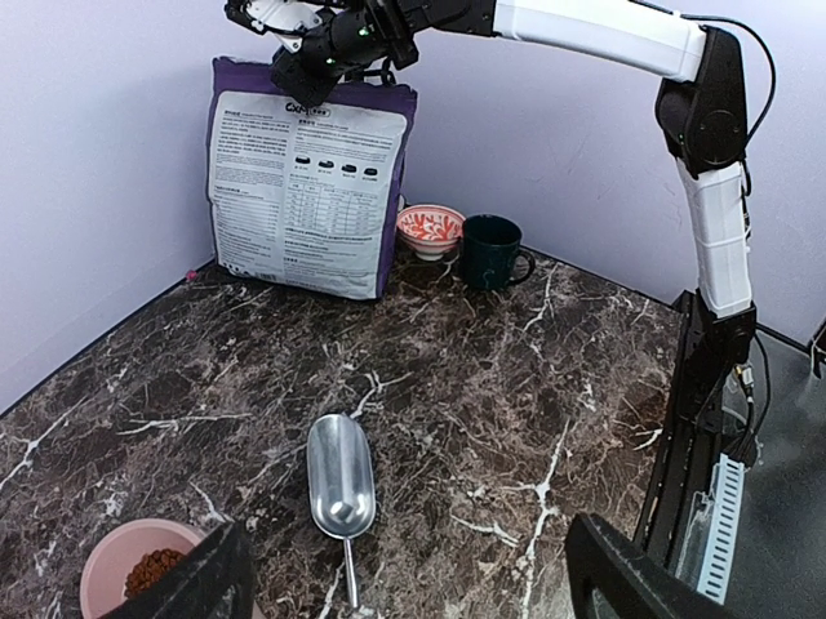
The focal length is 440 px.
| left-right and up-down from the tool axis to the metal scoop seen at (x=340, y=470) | Left: 58 mm, down: 190 mm. |
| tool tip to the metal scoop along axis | 219 mm. |
